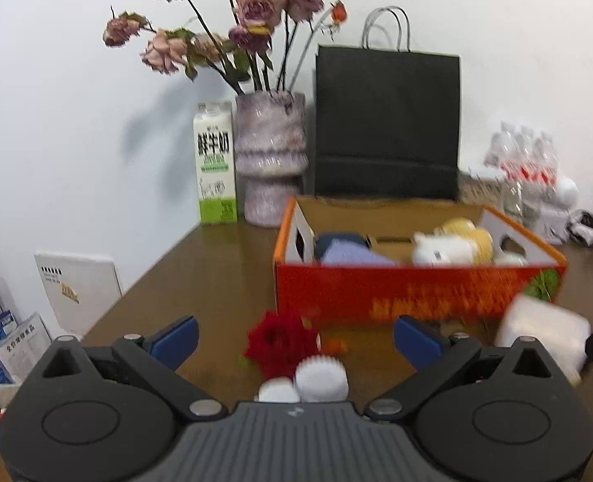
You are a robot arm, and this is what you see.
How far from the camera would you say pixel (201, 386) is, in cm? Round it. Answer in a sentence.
The distance from the camera to pixel (201, 386) is 22 cm.

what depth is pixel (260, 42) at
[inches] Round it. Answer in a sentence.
In this image, the depth of pixel (260, 42) is roughly 15 in.

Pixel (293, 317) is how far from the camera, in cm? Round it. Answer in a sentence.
In camera coordinates, pixel (293, 317) has a depth of 24 cm.

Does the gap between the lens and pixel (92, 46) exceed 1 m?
Nope.

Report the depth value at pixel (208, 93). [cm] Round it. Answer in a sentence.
The depth of pixel (208, 93) is 59 cm.

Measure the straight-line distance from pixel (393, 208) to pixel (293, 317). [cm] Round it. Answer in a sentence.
The straight-line distance between pixel (393, 208) and pixel (293, 317) is 29 cm.

